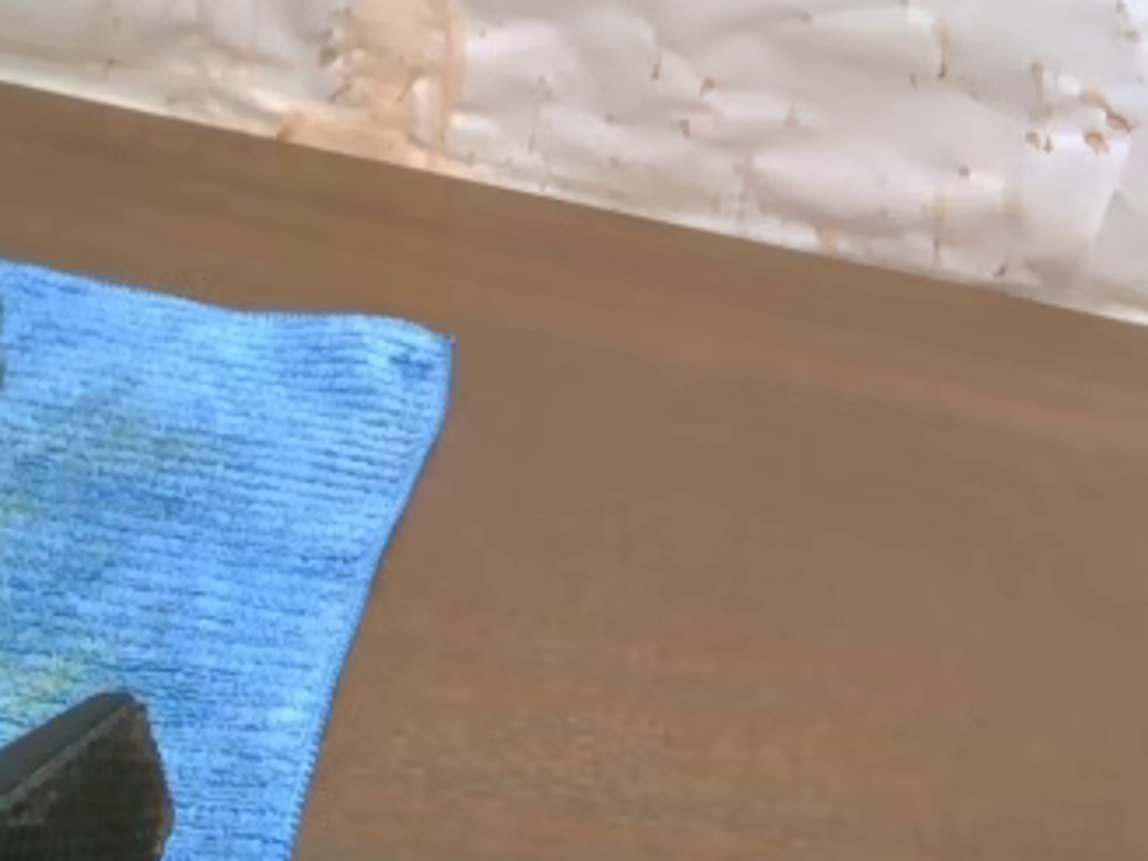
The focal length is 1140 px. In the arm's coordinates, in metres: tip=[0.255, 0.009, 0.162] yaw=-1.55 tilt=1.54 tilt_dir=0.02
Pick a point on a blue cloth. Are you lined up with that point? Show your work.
Blue cloth: pixel (120, 533)
Going straight down, the gripper lands: below the image
Offset right in the image ≈ -0.132 m
Offset up in the image ≈ 0.185 m
Image right, in the arm's axes = (cos(yaw), sin(yaw)) = (cos(-1.55), sin(-1.55)) = (0.021, -1.000)
Image up, in the arm's axes = (-sin(yaw), cos(yaw)) = (1.000, 0.021)
Move = offset right × image right + offset up × image up = -0.132 × (0.021, -1.000) + 0.185 × (1.000, 0.021) = (0.182, 0.136) m
Goal = tip + move = (0.255, 0.009) + (0.182, 0.136) = (0.437, 0.145) m
Length of the move = √(0.182² + 0.136²) = 0.227 m
Lined up (within 0.02 m)? 0.227 ≥ 0.02, so no
